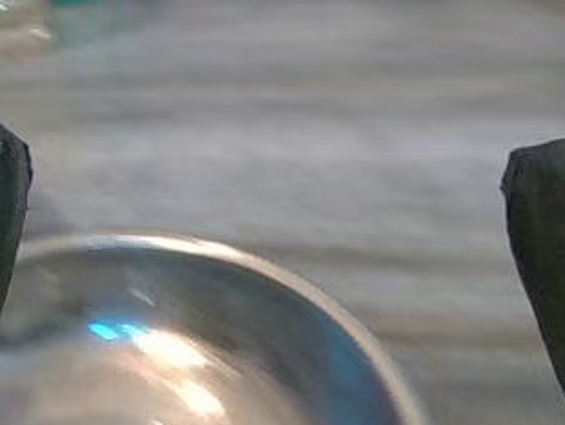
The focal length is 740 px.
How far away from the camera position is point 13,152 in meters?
0.093

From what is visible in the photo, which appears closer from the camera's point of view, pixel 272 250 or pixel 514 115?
pixel 272 250

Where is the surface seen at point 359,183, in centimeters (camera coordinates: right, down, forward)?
(2.9, -1.2, 29.0)

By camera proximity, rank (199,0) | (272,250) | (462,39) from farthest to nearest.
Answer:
(199,0)
(462,39)
(272,250)

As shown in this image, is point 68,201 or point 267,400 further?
point 68,201

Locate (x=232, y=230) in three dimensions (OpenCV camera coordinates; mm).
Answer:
(-18, 6, 266)

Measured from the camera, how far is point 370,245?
260mm

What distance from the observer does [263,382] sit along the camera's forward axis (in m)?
0.191

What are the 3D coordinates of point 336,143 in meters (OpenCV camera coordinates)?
(0.022, -0.030, 0.315)

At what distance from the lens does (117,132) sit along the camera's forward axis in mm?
324

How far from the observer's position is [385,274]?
0.811 feet

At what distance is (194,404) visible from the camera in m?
0.196

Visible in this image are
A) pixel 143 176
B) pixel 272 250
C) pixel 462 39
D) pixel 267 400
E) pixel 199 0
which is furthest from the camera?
pixel 199 0

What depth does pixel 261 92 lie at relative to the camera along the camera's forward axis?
1.158 ft

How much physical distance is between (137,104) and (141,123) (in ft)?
0.062

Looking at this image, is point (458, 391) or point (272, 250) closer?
point (458, 391)

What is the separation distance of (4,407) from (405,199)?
0.518 feet

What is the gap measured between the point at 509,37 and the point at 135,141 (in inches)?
8.38

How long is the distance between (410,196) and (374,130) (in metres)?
0.050

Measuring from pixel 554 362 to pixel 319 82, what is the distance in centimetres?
27.8

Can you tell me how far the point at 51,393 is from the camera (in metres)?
0.198

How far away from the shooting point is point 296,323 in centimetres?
19.1

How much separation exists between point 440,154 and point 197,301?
5.62 inches
